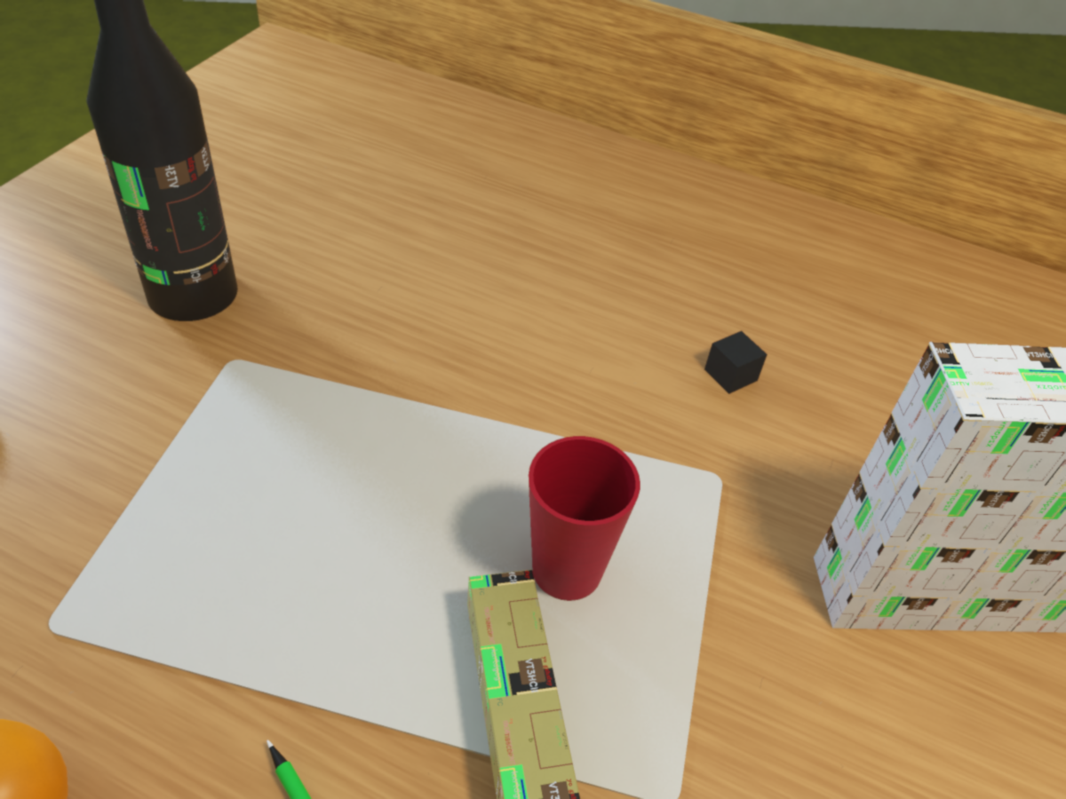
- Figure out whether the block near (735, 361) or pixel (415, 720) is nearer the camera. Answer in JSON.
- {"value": "pixel (415, 720)"}
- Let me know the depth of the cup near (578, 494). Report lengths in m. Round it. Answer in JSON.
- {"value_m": 0.62}
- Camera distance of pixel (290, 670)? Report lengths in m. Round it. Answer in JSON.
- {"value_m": 0.57}
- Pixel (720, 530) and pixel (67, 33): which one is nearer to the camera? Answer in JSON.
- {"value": "pixel (720, 530)"}
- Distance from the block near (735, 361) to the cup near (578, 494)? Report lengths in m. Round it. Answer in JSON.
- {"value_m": 0.21}
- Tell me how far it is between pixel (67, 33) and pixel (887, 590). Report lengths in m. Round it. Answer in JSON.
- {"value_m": 2.73}
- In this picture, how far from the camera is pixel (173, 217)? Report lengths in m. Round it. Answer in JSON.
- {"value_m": 0.70}
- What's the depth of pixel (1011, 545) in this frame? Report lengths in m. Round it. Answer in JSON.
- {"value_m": 0.55}
